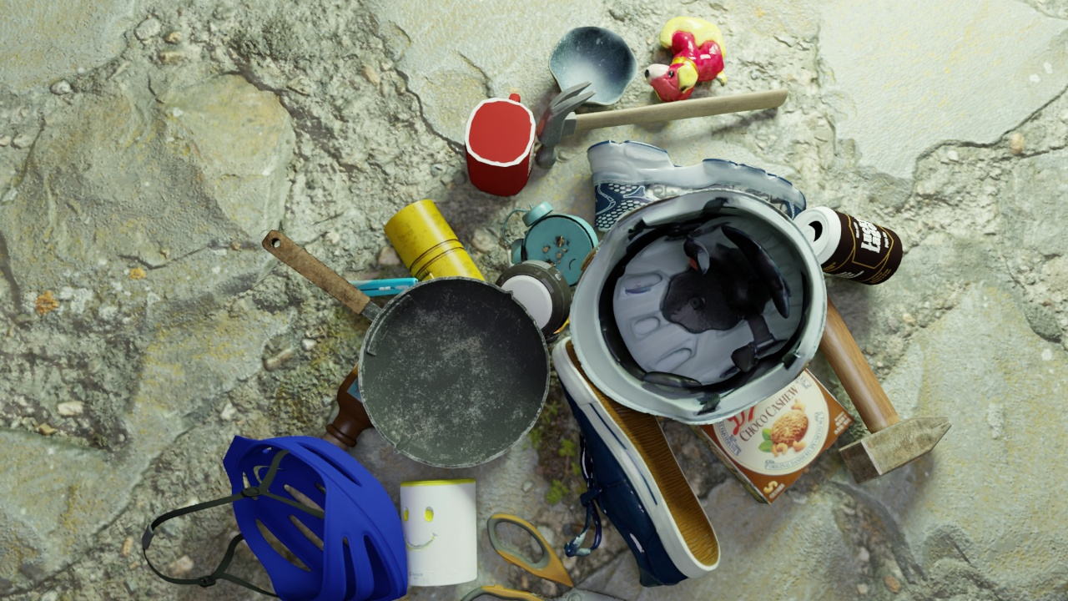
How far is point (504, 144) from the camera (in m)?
0.885
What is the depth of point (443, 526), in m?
0.789
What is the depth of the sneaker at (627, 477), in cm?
85.8
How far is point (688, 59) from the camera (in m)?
0.949
